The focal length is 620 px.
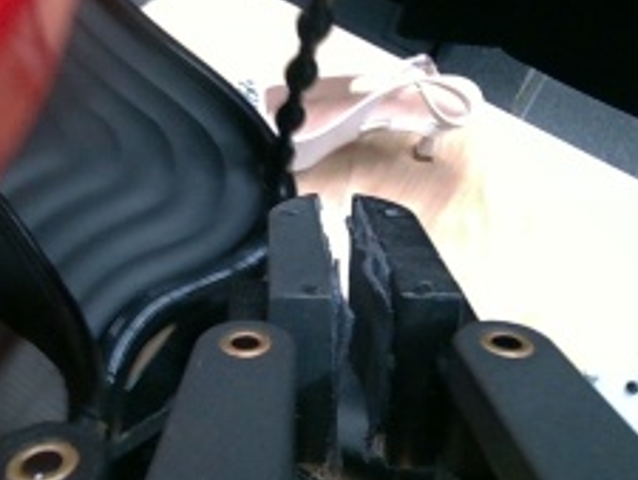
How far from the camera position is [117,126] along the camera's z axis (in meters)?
0.33

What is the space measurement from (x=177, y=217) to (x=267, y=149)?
0.209 feet

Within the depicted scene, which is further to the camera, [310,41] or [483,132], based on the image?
[483,132]

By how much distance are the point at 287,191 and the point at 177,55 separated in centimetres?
9.6

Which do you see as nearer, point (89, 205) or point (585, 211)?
point (89, 205)

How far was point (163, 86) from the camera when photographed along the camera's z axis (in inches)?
13.07

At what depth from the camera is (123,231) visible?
29.3cm

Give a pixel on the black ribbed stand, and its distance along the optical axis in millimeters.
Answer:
[129,183], 312 millimeters

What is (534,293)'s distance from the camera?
47.0cm

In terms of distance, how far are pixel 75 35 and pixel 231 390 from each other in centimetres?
31.7

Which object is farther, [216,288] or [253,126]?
[253,126]

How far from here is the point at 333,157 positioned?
1.665 feet

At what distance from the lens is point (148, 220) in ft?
0.99

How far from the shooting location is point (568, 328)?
45.9 centimetres

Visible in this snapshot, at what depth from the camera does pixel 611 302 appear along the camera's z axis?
0.48 meters

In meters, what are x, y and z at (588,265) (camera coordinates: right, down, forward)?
(0.210, 0.020, 0.498)

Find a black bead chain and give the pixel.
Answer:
(313, 26)

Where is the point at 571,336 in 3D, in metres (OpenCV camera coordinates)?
(0.180, 0.069, 0.455)

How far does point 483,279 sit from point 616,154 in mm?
1354
